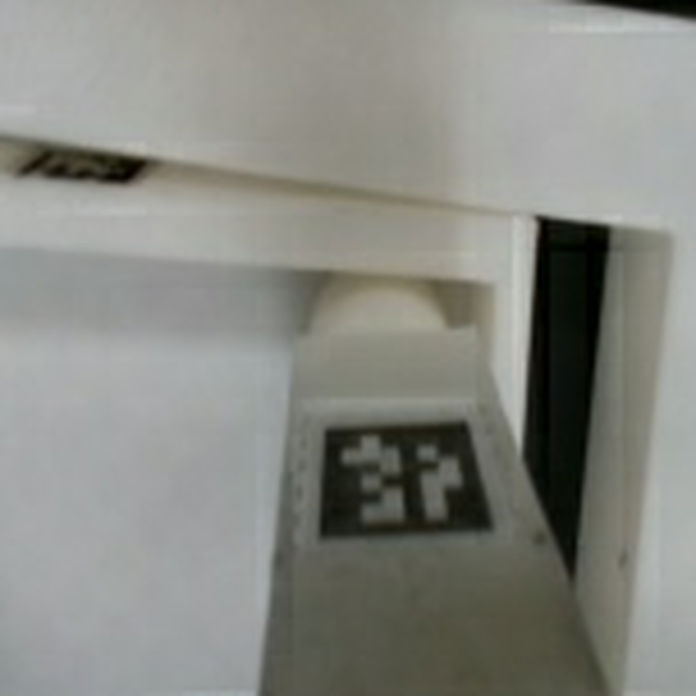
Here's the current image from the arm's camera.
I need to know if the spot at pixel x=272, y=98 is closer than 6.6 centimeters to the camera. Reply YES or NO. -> NO
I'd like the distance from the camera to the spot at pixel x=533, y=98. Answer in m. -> Roughly 0.119 meters
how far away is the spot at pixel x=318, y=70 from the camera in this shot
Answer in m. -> Roughly 0.119 meters
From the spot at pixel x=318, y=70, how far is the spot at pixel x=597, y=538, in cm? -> Roughly 8.1 centimeters
